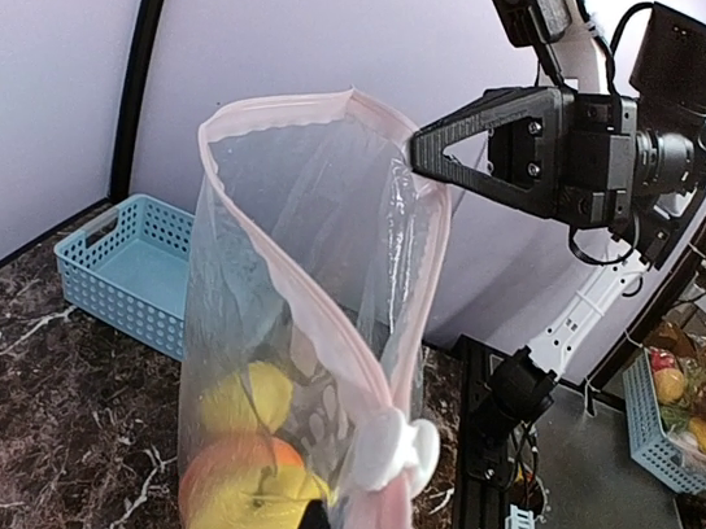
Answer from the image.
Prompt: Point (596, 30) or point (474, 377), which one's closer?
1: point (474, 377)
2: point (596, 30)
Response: 2: point (596, 30)

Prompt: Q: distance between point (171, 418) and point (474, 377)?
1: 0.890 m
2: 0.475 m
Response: 2: 0.475 m

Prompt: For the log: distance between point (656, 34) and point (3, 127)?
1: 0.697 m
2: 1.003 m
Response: 1: 0.697 m

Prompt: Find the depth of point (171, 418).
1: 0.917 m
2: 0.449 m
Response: 2: 0.449 m

